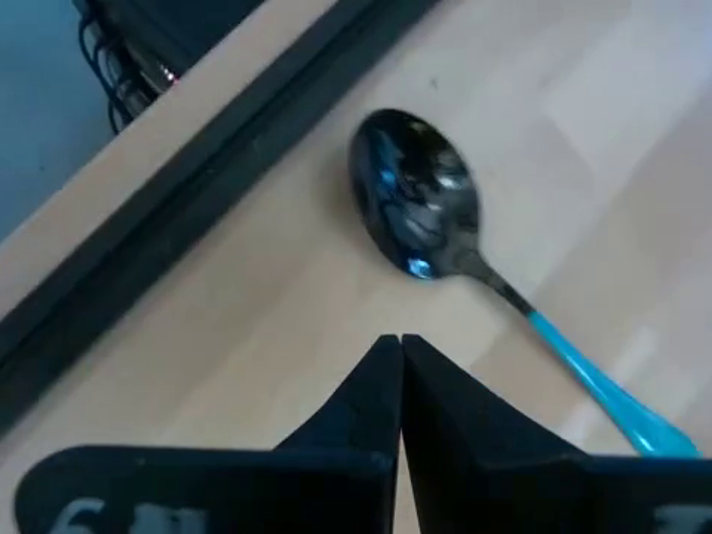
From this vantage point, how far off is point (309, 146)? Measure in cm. about 16.9 cm
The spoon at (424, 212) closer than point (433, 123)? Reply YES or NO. YES
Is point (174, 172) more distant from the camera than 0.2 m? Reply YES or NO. NO
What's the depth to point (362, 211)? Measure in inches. about 6.2 in
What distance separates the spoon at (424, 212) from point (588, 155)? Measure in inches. about 3.8 in
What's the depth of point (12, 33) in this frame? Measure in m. about 0.776 m
